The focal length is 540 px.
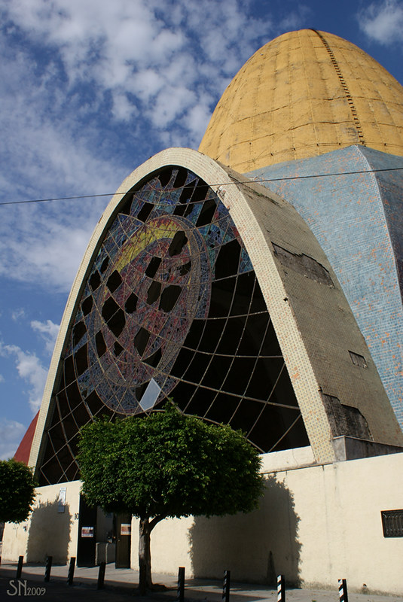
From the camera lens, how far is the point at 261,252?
48.1 feet

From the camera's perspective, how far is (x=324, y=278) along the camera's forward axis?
15656 mm

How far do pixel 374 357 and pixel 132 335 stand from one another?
27.8ft

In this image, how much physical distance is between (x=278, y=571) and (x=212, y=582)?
1801mm

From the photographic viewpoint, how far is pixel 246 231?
605 inches

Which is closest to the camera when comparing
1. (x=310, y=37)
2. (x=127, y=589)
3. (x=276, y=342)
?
(x=127, y=589)

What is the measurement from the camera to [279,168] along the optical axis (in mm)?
20484

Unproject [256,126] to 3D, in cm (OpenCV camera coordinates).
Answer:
(236, -750, 2306)

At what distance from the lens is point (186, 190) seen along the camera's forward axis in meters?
19.3

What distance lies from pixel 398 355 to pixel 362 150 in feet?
26.0

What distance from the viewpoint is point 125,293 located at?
20.3m

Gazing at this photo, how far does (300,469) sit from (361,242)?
736cm

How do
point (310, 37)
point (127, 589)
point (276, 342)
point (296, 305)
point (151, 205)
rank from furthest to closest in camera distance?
1. point (310, 37)
2. point (151, 205)
3. point (276, 342)
4. point (296, 305)
5. point (127, 589)

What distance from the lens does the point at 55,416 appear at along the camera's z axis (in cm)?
2166

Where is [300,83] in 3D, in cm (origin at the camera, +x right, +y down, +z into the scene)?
(430, -947, 2338)

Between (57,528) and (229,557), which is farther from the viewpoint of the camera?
(57,528)

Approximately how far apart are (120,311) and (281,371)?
8044 millimetres

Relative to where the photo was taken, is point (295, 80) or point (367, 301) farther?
point (295, 80)

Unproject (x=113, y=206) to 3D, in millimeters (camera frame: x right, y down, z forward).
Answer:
(-3757, -4030, 22875)

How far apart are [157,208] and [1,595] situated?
45.6 feet

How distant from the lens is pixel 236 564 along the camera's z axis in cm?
1270

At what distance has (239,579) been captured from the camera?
12469mm

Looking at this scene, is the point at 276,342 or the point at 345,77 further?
the point at 345,77
